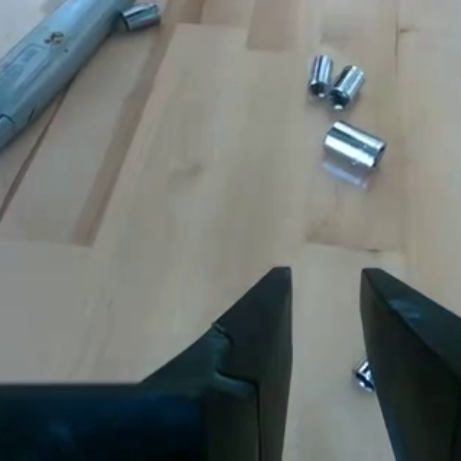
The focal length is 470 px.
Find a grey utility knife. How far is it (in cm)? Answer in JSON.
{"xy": [15, 90], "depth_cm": 22.4}
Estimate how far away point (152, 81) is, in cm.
25.3
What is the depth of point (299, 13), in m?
0.291
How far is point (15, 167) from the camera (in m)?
0.219
